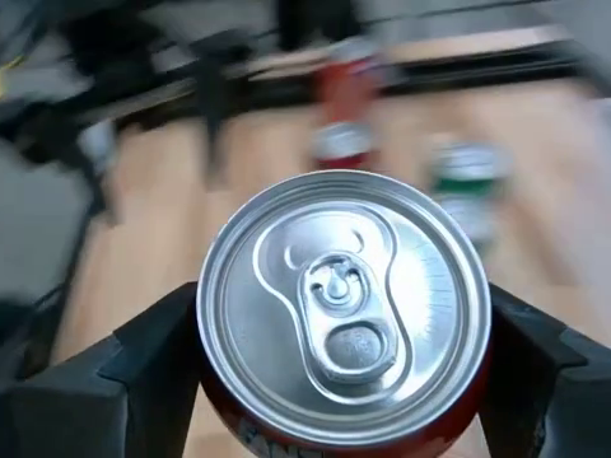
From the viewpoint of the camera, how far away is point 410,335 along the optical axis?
80 millimetres

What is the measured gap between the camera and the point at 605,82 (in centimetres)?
64.9

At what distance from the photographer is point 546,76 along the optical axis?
2.281 ft

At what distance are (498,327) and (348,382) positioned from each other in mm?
32

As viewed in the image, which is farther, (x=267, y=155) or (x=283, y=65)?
(x=283, y=65)

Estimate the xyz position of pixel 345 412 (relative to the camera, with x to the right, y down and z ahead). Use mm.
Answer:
(7, 33, 73)

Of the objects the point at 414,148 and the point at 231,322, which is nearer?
the point at 231,322

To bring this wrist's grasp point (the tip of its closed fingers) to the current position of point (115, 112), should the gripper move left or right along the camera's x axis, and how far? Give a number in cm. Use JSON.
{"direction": "left", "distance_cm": 13.0}

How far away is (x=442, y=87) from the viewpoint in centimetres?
68.1

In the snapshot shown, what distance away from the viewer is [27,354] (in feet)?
1.13

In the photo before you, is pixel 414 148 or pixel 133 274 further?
pixel 414 148

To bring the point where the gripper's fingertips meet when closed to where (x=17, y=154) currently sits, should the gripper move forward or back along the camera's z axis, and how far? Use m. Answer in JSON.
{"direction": "forward", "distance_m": 0.154}

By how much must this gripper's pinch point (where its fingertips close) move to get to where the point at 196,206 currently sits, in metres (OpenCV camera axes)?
(-0.143, -0.048, 0.412)

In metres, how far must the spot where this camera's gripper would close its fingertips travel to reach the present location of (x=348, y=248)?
0.03

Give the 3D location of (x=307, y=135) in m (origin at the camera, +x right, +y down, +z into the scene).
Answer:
(0.002, -0.139, 0.614)

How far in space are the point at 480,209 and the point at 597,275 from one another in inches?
7.78

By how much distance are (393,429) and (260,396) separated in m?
0.02

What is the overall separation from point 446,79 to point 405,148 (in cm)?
17.7

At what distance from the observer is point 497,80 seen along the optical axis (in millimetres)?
690

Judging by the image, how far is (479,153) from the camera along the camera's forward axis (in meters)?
0.39

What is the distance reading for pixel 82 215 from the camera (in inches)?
20.34

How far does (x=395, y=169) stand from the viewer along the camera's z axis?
1.832 ft

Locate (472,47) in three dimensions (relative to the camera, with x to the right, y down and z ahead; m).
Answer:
(0.295, -0.322, 0.753)

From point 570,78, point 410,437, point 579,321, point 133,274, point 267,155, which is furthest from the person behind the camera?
point 570,78

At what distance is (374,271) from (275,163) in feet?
1.65

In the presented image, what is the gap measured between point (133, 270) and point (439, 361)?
0.44 metres

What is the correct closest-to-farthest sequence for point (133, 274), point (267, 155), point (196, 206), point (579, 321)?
point (579, 321) → point (133, 274) → point (196, 206) → point (267, 155)
